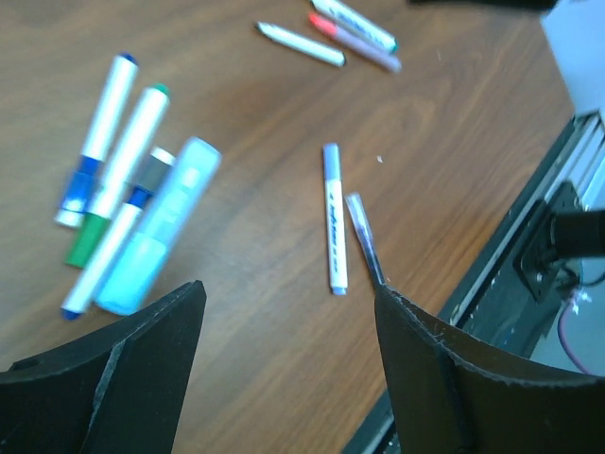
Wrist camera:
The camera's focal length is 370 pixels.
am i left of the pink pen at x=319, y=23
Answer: Yes.
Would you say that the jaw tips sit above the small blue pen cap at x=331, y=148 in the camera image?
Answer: No.
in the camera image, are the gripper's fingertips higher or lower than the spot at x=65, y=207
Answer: Lower.
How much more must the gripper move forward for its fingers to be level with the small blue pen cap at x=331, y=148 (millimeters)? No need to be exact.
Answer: About 173 mm.
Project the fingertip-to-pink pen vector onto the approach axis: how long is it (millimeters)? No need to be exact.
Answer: About 259 mm.
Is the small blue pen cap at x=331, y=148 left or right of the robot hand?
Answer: Right.
